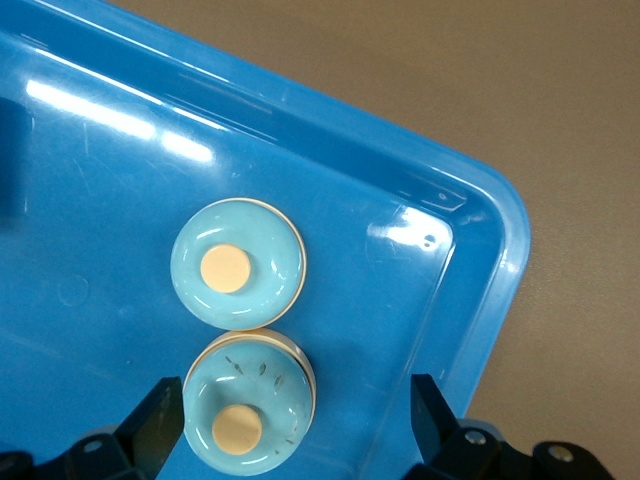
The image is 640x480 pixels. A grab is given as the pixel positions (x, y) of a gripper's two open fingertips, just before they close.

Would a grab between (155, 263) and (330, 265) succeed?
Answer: Yes

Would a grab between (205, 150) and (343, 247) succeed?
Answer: No

